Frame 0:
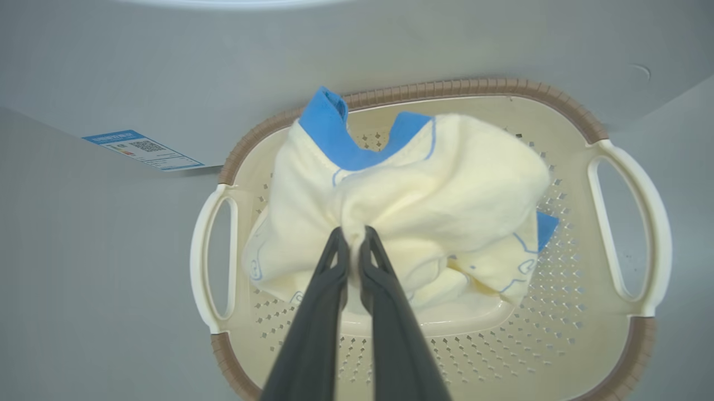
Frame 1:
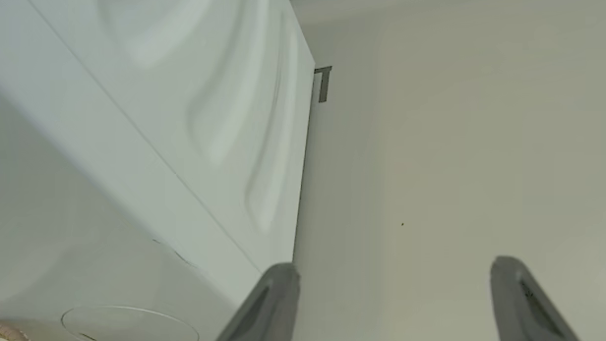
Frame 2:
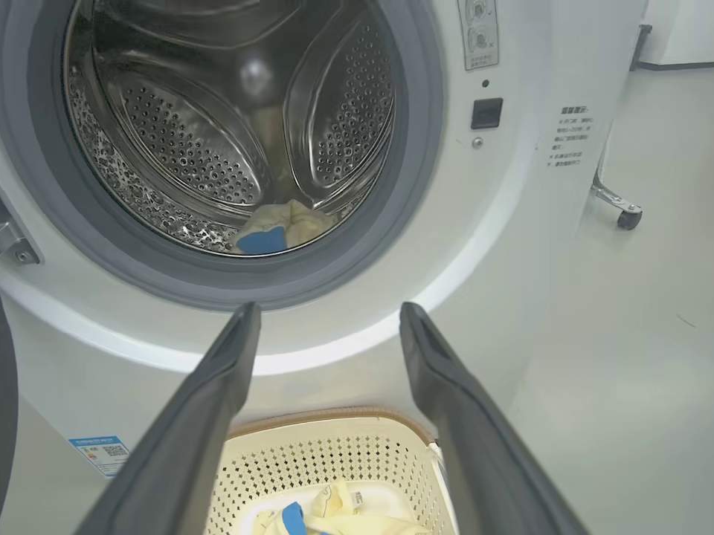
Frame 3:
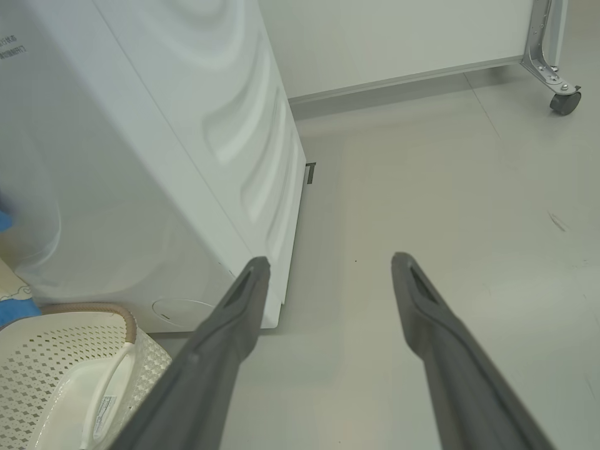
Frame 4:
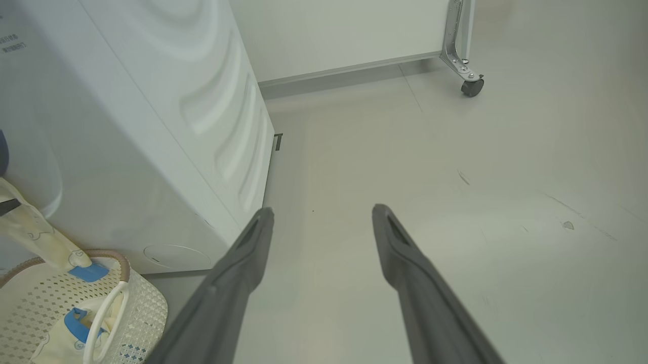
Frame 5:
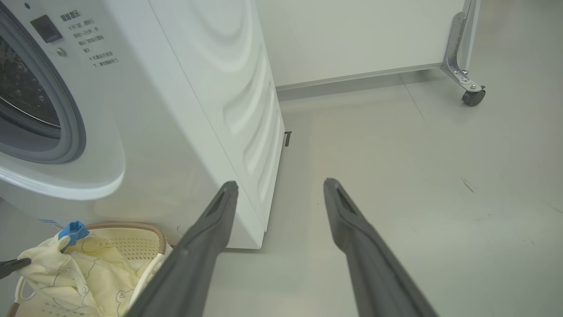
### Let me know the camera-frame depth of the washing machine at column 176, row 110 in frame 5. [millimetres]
I'd say 232 mm.

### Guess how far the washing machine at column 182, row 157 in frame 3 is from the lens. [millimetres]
292 mm or so.

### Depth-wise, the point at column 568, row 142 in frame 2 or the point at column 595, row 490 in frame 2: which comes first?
The point at column 568, row 142 in frame 2 is nearer.

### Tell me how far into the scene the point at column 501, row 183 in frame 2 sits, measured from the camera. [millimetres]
That's 308 mm.

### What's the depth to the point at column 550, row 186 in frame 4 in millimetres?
The camera is 489 mm from the point at column 550, row 186 in frame 4.

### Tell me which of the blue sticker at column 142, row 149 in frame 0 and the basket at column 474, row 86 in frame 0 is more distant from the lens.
The blue sticker, by depth.

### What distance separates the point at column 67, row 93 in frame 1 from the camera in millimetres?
The point at column 67, row 93 in frame 1 sits about 277 mm away.

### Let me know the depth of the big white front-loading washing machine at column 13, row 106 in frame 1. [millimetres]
It's 247 mm away.

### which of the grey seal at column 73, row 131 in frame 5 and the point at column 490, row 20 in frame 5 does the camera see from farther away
The point at column 490, row 20 in frame 5, it's more distant.

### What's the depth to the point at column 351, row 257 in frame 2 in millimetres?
About 338 mm.

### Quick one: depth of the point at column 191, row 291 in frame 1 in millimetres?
Its depth is about 368 mm.

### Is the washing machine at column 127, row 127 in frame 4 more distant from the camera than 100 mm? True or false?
True.

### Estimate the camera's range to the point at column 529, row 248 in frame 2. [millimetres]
I'd estimate 348 mm.

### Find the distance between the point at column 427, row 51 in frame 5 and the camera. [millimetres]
I'd estimate 690 mm.

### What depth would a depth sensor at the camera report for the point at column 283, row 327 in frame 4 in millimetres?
Maybe 404 mm.

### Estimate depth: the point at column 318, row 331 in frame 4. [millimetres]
About 392 mm.

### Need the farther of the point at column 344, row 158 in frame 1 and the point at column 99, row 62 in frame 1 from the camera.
the point at column 344, row 158 in frame 1

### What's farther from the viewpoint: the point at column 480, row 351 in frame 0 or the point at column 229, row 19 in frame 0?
I think the point at column 480, row 351 in frame 0.

